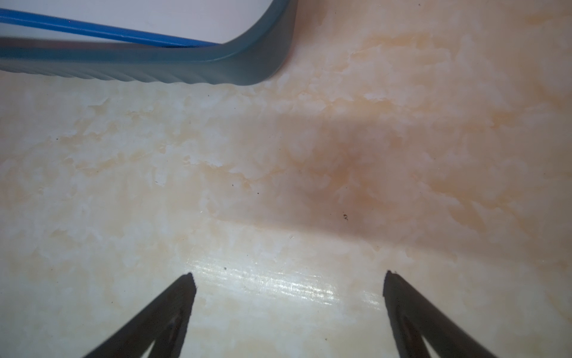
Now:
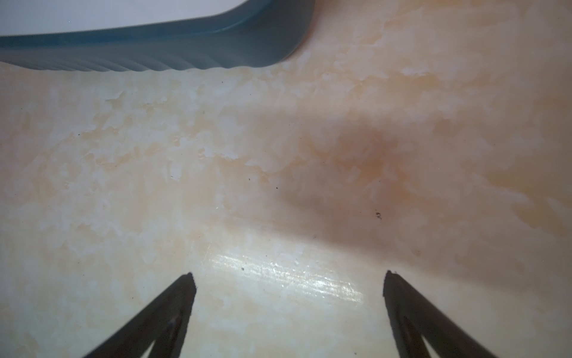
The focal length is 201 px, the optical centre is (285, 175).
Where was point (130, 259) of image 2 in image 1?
[111, 263]
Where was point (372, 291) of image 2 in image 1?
[340, 283]
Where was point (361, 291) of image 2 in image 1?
[331, 283]
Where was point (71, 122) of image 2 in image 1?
[49, 126]
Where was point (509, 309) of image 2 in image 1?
[447, 291]
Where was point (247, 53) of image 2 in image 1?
[233, 75]
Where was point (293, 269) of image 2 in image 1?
[271, 267]
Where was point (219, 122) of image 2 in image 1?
[205, 132]
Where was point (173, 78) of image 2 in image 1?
[160, 88]
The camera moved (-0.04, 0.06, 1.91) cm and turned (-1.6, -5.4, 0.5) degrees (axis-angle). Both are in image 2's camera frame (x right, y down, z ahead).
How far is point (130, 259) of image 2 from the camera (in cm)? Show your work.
Match in image 1: (111, 263)
Lens distortion: small, but non-square pixels can throw off triangulation
Depth by eye ≈ 19.6 cm
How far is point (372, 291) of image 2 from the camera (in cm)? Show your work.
Match in image 1: (340, 283)
Lens distortion: small, but non-square pixels can throw off triangulation
Depth by eye ≈ 14.3 cm
